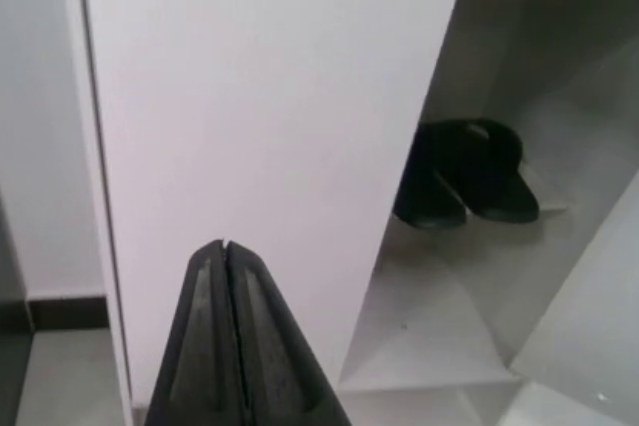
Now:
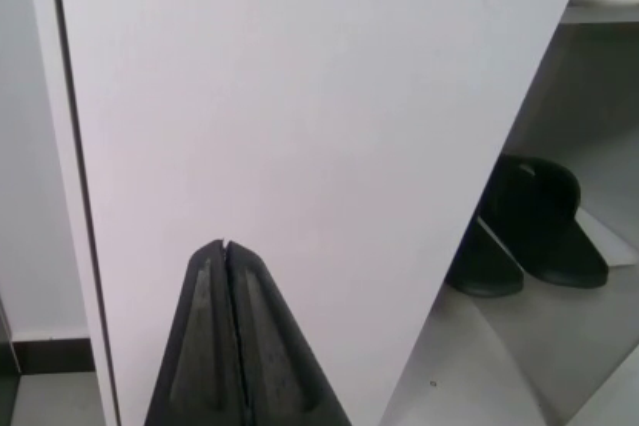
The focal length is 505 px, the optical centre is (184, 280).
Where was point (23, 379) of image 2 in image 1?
[37, 335]
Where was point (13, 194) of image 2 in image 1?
[30, 161]
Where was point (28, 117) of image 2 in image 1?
[44, 91]
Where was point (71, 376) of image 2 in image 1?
[82, 332]
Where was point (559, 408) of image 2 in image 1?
[508, 340]
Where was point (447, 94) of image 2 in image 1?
[378, 46]
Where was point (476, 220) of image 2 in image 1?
[431, 172]
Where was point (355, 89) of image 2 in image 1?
[305, 42]
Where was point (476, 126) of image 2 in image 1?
[404, 73]
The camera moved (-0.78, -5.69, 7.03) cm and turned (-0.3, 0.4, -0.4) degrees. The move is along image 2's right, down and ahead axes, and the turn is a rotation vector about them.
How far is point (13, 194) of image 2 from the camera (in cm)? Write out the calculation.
Same point in image 1: (30, 161)
Lens distortion: small
Corrected for the turn = (30, 161) rotated by (0.3, -0.4, 0.4) degrees = (27, 157)
Shift in y = 157 − 194 = -37 px
Pixels from centre = 157 − 280 = -123 px
Depth = (focal length × move down − pixels from centre × move ahead) / shift = (505 × (-5.69) − (-123) × 7.03) / (-37) = (-2873.45 − (-864.69)) / (-37) = -2008.76 / (-37) = 54.3 cm
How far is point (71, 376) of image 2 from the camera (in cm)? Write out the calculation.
Same point in image 1: (82, 332)
Lens distortion: small
Corrected for the turn = (82, 332) rotated by (0.3, -0.4, 0.4) degrees = (78, 329)
Shift in y = 329 − 376 = -47 px
Pixels from centre = 329 − 280 = 49 px
Depth = (focal length × move down − pixels from centre × move ahead) / shift = (505 × (-5.69) − 49 × 7.03) / (-47) = (-2873.45 − 344.47) / (-47) = -3217.92 / (-47) = 68.5 cm
